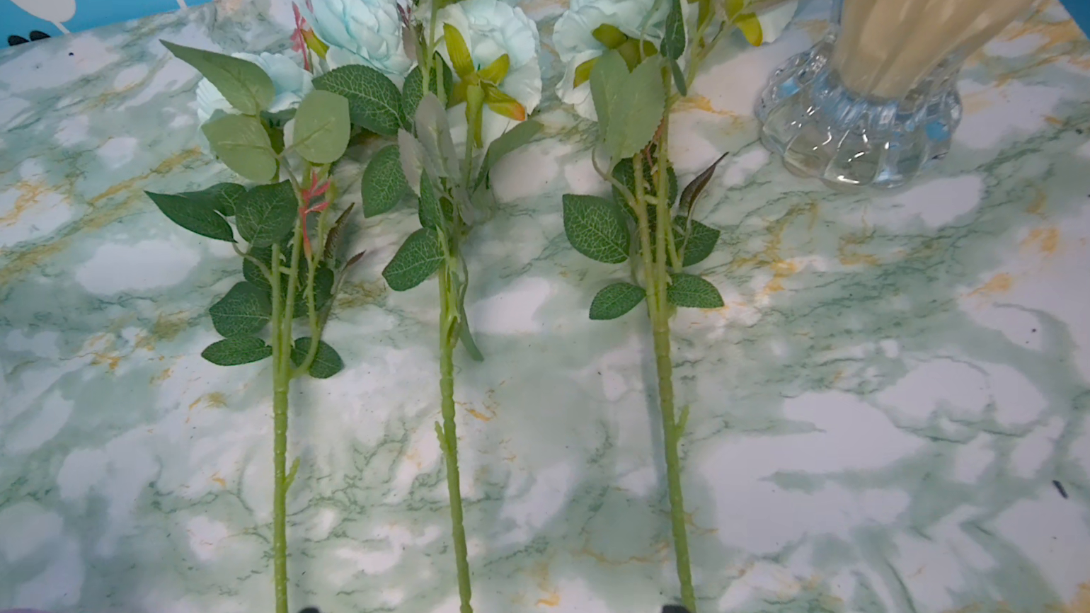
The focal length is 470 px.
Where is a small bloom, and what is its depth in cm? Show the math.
Pixel: (356, 6)
Endpoints: (320, 38), (402, 24)
Apparent span = √((402 − 320)² + (38 − 24)²) = 83 px
Physical span ≈ 4.6 cm
Distance from the camera = focal length × physical span / apparent span = 470 × 4.6 / 83 = 26.0 cm
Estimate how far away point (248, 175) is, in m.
0.27
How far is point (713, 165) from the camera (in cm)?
25.0
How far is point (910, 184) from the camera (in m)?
0.24
